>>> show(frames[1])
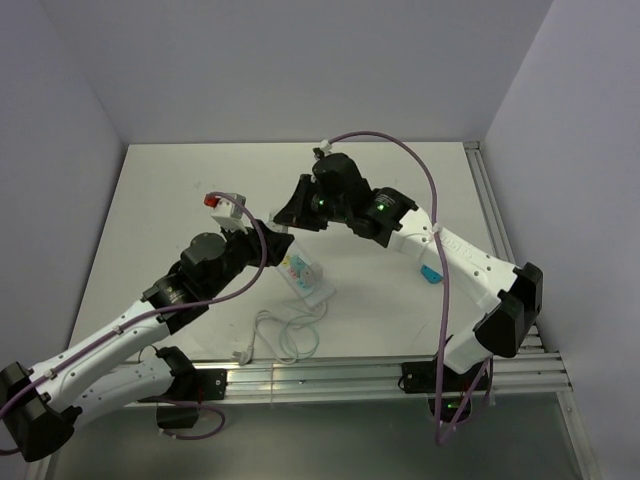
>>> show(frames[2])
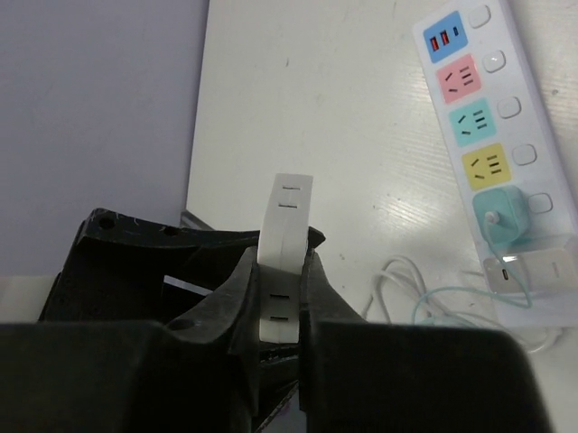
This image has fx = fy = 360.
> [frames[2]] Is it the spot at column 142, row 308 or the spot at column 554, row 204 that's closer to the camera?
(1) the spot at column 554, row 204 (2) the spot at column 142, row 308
2
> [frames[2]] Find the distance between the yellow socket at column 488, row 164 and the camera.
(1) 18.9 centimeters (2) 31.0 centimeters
2
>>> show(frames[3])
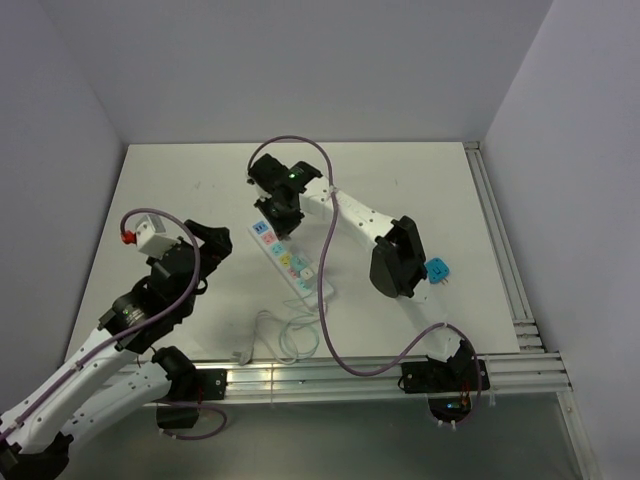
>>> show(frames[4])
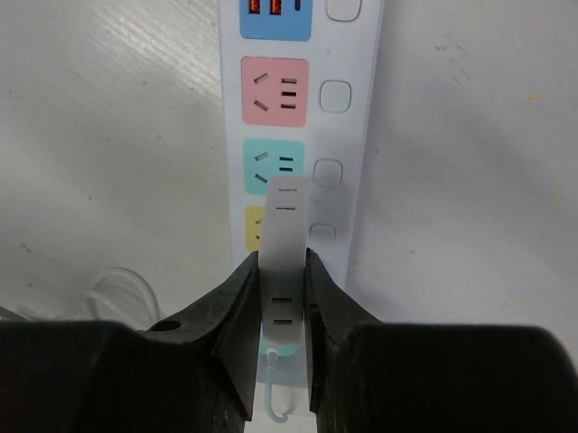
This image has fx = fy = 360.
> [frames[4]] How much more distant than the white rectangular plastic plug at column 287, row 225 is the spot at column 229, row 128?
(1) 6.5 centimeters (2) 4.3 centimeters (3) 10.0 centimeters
1
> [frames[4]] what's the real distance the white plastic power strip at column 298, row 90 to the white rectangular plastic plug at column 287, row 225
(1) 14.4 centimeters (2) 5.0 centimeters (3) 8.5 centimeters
3
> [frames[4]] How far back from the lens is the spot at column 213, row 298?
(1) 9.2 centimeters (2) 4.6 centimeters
1
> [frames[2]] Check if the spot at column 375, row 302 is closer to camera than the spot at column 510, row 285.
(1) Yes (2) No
2
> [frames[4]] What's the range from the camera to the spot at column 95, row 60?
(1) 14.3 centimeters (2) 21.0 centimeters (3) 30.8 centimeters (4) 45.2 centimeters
2
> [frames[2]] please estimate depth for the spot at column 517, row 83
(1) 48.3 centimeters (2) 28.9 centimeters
2
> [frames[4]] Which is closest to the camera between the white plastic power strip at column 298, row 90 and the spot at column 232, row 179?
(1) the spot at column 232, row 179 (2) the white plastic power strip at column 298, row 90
2
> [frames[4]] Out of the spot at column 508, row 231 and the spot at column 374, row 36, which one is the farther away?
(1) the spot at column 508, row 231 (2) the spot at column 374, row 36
1
